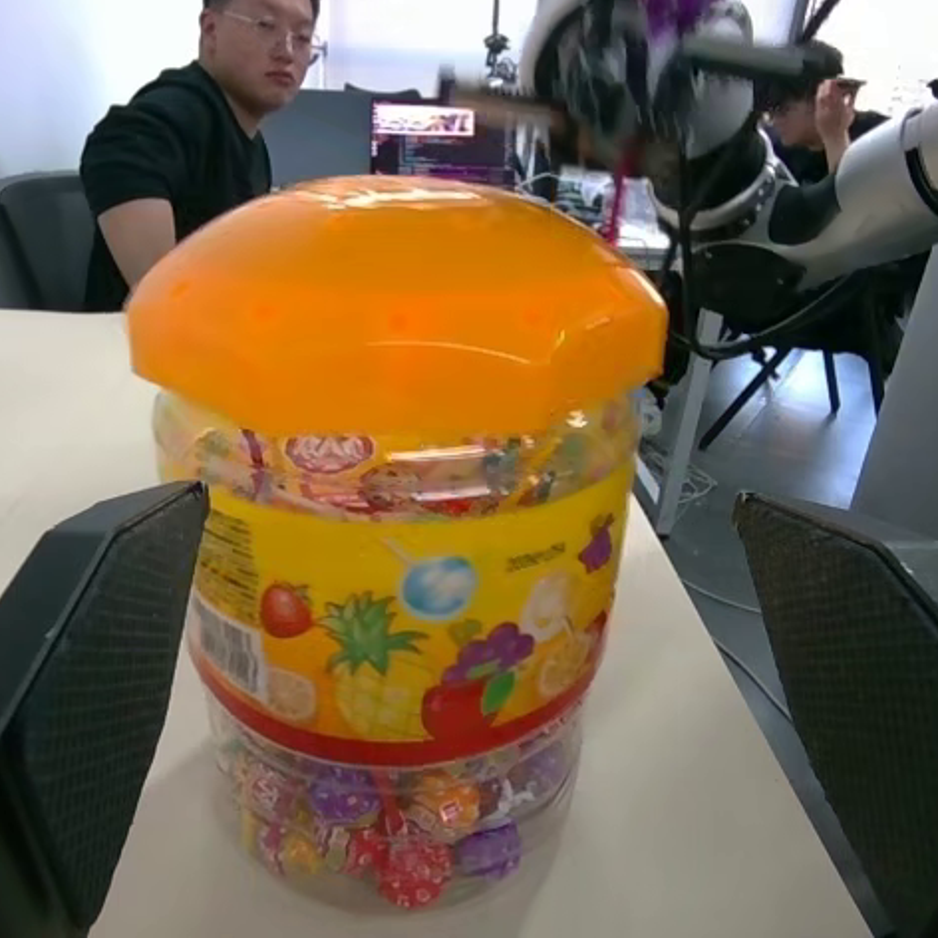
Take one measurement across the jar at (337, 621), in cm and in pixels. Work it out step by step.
Actual size ≈ 19.7 cm
Edge pixels: (289, 872), (424, 180)
Size in pixels = √((424 - 289)² + (872 - 180)²) = 705 px
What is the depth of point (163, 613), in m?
0.087
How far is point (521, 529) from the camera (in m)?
0.170
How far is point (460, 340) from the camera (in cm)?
15.1
